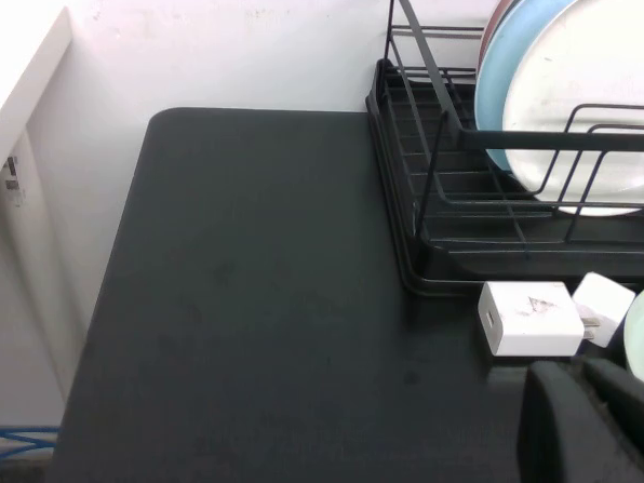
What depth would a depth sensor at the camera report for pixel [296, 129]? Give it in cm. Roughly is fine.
67
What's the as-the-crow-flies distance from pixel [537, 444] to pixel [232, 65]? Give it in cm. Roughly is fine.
68
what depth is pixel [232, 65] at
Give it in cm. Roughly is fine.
73
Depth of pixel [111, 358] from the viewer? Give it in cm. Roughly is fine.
41
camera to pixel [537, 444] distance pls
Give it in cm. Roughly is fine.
10
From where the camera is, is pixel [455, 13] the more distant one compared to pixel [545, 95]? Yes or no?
Yes.
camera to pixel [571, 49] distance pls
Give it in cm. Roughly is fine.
46
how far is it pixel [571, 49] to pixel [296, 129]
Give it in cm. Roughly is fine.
29
